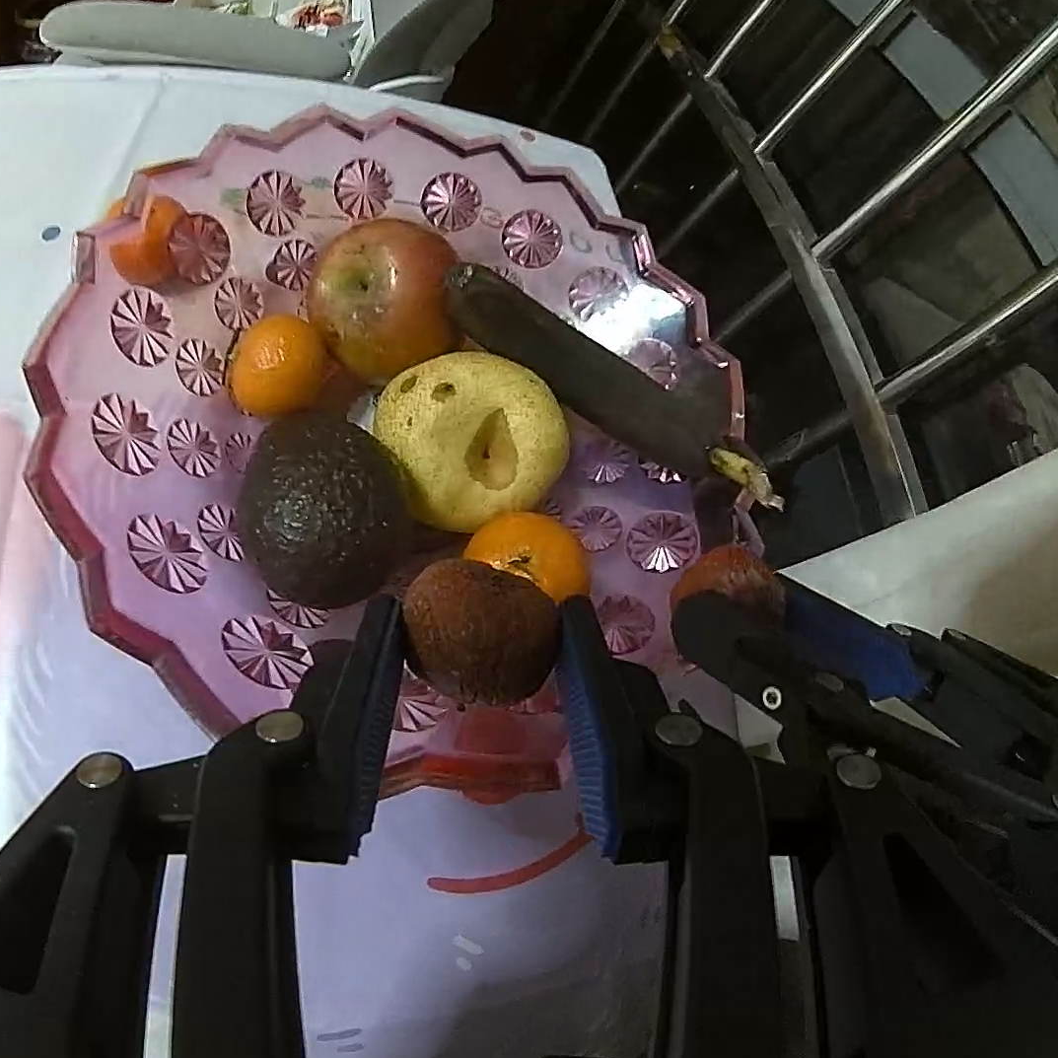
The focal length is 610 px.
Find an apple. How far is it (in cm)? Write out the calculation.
Position in the image: (373, 302)
Endpoints: (320, 330), (454, 261)
Size in the image = √((454 - 320)² + (330 - 261)²) = 151 px
Physical size ≈ 5.8 cm
Depth = focal length × physical size / size in the image = 610 × 5.8 / 151 = 23.4 cm
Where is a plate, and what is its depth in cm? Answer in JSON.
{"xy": [142, 449], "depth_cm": 18.0}
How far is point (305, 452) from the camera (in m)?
0.177
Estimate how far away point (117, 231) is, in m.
0.177
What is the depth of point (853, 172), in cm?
33.8
